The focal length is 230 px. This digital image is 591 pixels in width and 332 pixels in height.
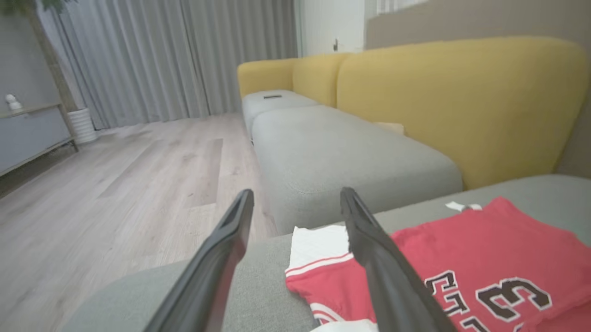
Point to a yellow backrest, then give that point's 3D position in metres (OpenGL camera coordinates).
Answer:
[461, 102], at (0.520, 0.231, -0.688)

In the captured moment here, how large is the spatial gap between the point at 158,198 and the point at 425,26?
171.7 centimetres

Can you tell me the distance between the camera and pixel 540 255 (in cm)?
28.8

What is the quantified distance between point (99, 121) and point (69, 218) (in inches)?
107.94

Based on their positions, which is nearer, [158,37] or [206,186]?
[206,186]

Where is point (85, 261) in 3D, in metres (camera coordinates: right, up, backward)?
(-0.845, -0.346, -0.866)

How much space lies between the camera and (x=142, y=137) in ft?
8.501

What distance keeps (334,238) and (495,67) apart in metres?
0.658

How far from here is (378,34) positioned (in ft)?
4.942

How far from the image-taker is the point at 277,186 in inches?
27.62

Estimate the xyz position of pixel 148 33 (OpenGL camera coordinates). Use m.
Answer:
(-1.923, 1.869, -2.863)

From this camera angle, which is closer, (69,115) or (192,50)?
(69,115)

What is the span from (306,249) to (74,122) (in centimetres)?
322.4

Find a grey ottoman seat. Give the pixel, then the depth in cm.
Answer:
(341, 157), 70.1 cm

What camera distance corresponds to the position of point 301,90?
2322 mm

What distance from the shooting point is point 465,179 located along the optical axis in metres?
0.717

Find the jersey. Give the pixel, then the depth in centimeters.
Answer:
(485, 257), 29.6 centimeters

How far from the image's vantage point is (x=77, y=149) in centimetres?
224.3

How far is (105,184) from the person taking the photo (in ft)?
4.939

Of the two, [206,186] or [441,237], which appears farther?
[206,186]
